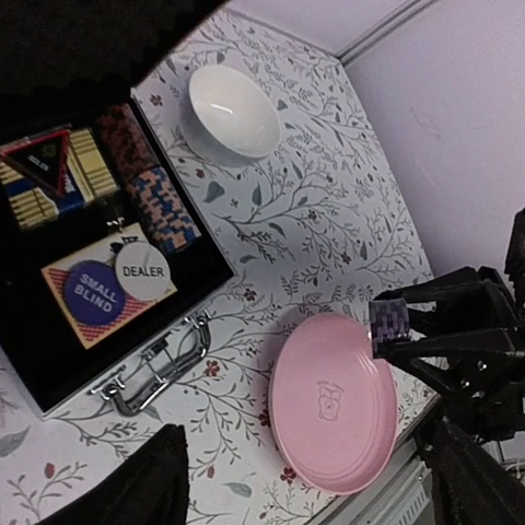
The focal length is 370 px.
With columns numbered from the right edge, is the column shift that would bring the metal handle at <171, 372> to the centre positive or negative?
A: positive
B: negative
B
If the wrist camera were remounted upside down, on which side of the gripper would the metal handle at <171, 372> show up in its photos, left or right?
A: left
B: right
B
